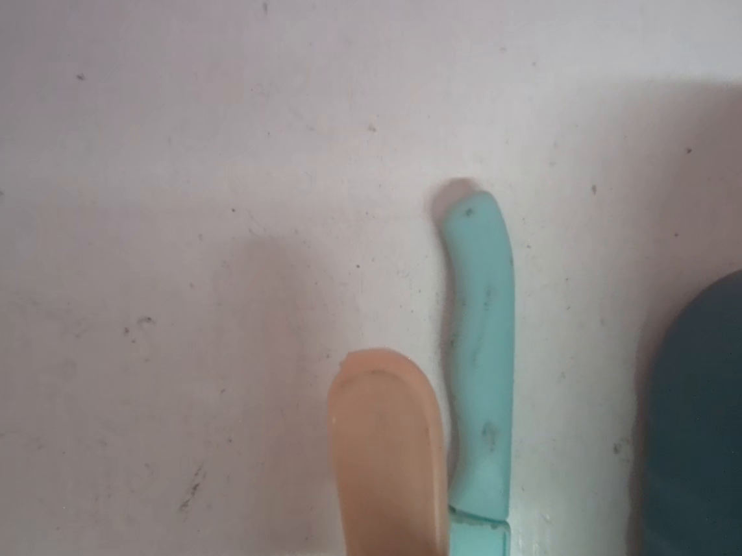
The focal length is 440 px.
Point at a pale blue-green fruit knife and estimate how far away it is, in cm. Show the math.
Pixel: (474, 227)
Edge pixels: (453, 412), (511, 410)
Size in the image = √((511 − 453)² + (412 − 410)²) = 58 px
True size ≈ 1.6 cm
Distance = focal length × true size / size in the image = 440 × 1.6 / 58 = 12.1 cm
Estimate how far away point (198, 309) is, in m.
0.117
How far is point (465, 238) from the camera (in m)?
0.121
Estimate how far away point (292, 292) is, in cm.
12.1
